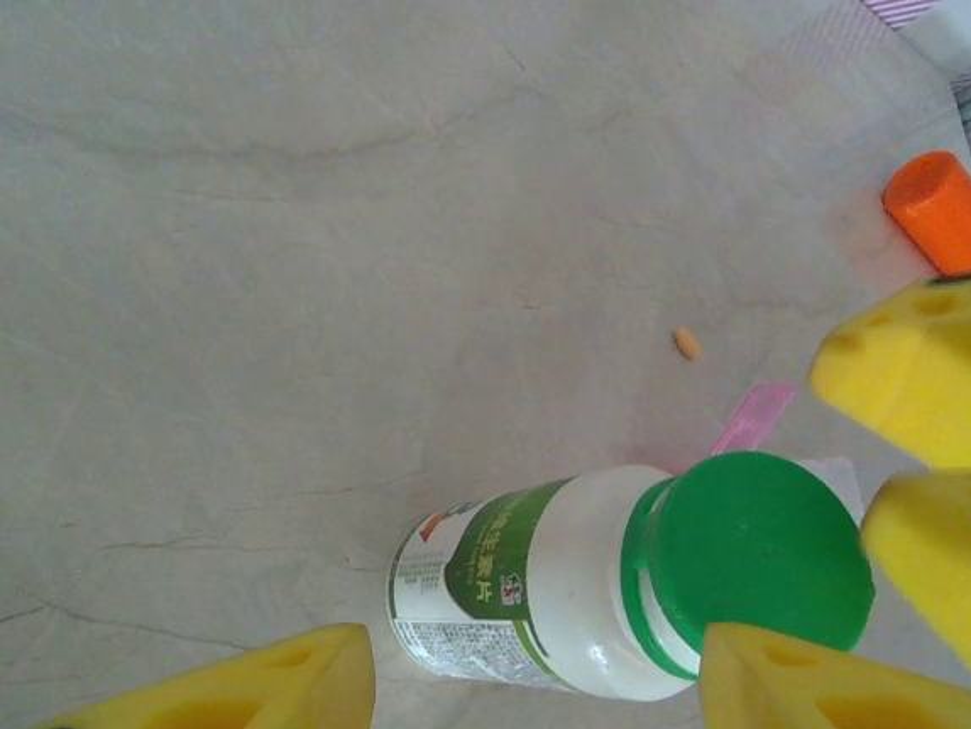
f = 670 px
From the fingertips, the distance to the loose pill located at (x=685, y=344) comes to 230 millimeters.
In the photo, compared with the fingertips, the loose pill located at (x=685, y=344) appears higher.
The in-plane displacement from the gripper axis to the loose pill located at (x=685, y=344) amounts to 70 millimeters to the right and 34 millimeters down.
